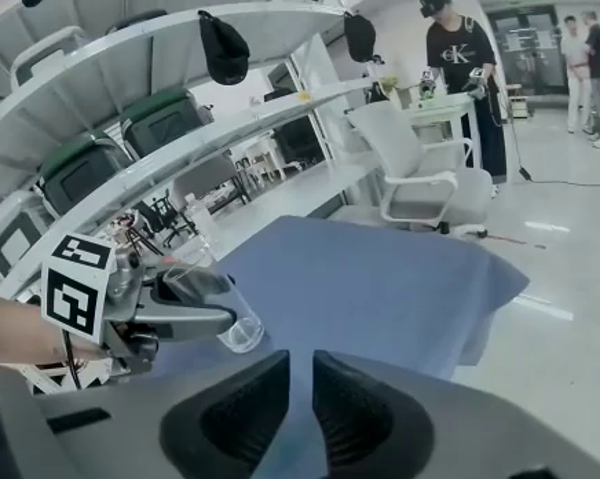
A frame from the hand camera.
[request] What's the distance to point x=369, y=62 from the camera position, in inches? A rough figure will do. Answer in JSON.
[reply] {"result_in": 36}
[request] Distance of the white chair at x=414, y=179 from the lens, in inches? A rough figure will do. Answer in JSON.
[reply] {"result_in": 29}
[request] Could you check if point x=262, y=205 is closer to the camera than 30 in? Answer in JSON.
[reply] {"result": false}
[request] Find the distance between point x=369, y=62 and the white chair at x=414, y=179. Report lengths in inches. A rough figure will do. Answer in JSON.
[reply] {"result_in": 29}
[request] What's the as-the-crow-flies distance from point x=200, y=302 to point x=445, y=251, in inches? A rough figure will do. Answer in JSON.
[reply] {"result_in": 14}
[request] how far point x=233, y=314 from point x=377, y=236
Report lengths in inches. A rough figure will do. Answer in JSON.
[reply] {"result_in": 12}
